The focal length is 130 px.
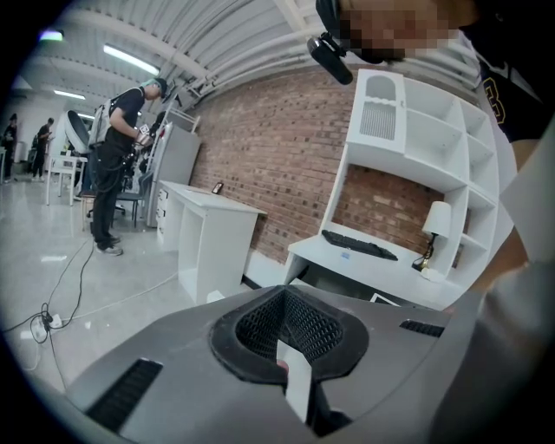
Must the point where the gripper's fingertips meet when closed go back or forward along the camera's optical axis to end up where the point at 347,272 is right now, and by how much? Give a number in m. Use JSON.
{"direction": "forward", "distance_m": 0.152}

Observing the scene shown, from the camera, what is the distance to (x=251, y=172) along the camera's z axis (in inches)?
49.21

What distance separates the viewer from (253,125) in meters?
1.262

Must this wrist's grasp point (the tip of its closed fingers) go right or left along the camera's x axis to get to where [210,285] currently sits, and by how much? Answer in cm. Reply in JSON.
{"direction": "left", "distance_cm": 51.2}

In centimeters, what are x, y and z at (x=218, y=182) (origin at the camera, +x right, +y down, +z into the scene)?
(-76.2, -46.0, 148.2)

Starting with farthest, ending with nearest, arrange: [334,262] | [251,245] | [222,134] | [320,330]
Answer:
[222,134] → [251,245] → [334,262] → [320,330]

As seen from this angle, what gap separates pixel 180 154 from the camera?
4.873 ft

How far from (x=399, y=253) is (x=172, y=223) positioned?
1.929 metres

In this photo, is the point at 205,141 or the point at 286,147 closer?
the point at 286,147

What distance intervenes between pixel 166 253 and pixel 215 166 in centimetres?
121.1

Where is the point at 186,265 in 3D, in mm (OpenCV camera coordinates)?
(-788, 384, 922)

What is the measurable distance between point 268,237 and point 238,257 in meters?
0.312

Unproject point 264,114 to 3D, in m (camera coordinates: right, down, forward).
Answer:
(-0.179, -1.171, 1.204)

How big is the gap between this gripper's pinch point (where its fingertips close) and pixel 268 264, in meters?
1.030

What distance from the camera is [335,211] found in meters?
0.884

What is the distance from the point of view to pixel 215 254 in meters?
0.794

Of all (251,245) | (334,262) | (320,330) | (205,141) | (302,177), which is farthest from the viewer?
(205,141)

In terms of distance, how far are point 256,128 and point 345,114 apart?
905 mm

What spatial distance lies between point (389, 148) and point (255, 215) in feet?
3.152

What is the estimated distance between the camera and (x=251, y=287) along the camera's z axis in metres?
1.123

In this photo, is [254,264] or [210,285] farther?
[254,264]

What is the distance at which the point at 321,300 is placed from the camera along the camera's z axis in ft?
0.251

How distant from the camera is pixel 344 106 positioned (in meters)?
0.827

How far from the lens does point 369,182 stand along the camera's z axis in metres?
0.775

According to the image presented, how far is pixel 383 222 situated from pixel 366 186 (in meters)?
0.272

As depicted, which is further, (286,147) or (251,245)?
(251,245)

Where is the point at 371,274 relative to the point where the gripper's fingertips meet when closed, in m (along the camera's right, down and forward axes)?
(0.232, 0.090, 0.178)
